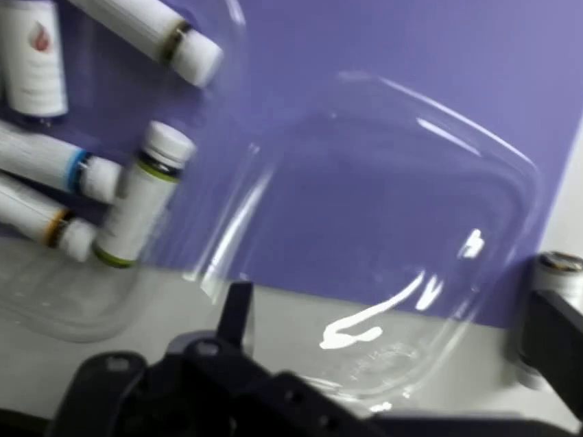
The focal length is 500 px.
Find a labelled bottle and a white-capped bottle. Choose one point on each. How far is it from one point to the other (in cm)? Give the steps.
Labelled bottle: at (147, 188), depth ~ 25.5 cm
White-capped bottle: at (31, 46), depth ~ 22.4 cm
Difference across the image ~ 7.3 cm
Depth difference = 25.5 - 22.4 = 3.1 cm
Total distance = sqrt(difference across the image**2 + depth difference**2) = sqrt(7.3**2 + 3.1**2) = 7.9 cm
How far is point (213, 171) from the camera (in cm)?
27.4
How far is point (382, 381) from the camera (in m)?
0.319
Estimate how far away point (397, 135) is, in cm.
26.6
